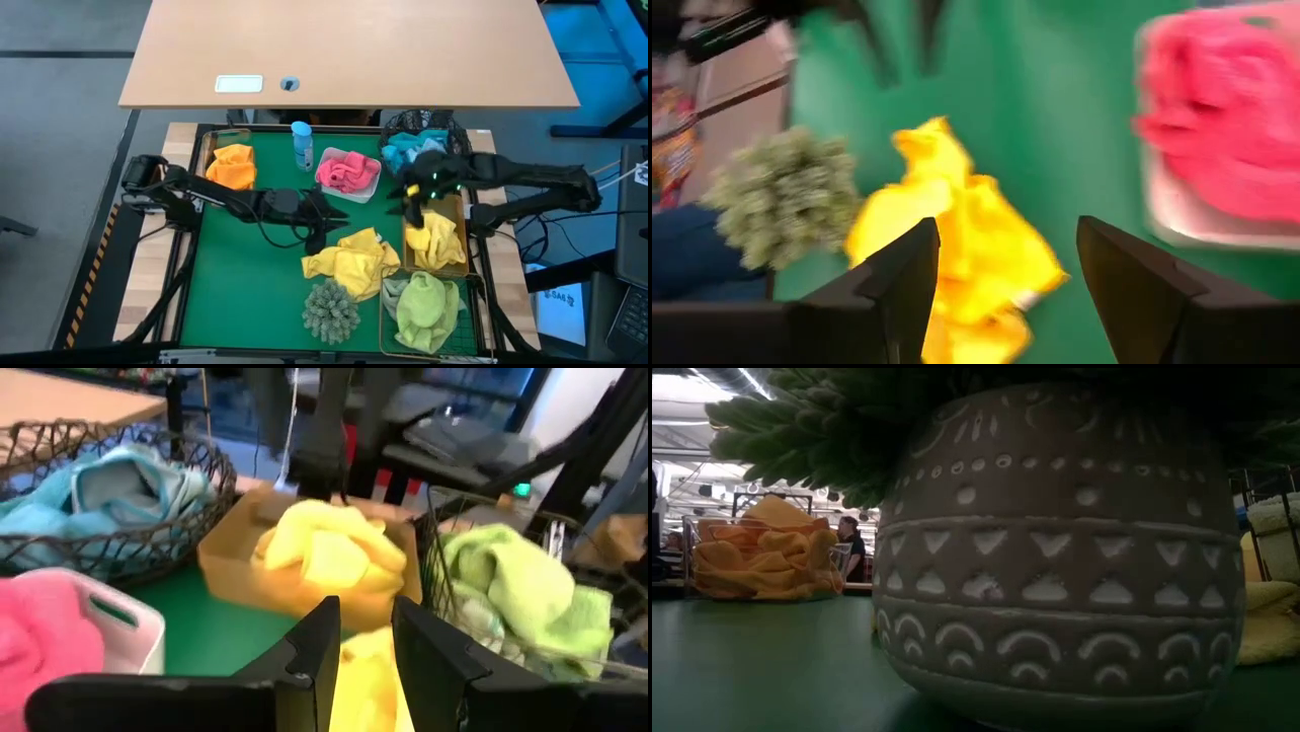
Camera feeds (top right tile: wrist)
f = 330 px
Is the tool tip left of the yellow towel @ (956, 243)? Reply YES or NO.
NO
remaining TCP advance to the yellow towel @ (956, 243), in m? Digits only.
0.184
